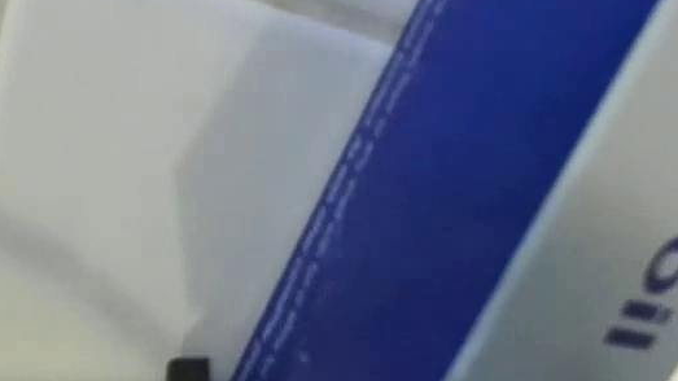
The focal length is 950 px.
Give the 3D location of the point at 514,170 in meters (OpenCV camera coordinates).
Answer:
(0.019, -0.002, 0.108)

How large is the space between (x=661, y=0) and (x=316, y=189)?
0.076 metres

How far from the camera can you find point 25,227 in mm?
144

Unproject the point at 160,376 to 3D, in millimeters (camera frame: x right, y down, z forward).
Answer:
(-32, 33, 163)

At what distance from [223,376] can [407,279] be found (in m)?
0.060

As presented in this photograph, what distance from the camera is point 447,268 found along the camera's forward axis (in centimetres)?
11.3

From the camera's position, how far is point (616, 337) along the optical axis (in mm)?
114

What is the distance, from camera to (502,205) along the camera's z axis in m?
0.108

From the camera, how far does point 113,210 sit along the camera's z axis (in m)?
0.149

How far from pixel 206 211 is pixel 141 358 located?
0.029 m

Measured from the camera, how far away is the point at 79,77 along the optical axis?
14.0 cm

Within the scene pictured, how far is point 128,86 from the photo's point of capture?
0.471 feet

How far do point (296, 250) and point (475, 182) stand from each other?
5.2 cm

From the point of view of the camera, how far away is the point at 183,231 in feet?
0.510

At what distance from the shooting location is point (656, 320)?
0.115 metres

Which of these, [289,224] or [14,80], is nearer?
[14,80]

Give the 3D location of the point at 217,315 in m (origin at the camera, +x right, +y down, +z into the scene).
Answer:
(-0.021, 0.022, 0.164)

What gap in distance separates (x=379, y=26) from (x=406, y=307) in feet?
0.185

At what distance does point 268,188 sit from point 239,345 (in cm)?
3.0
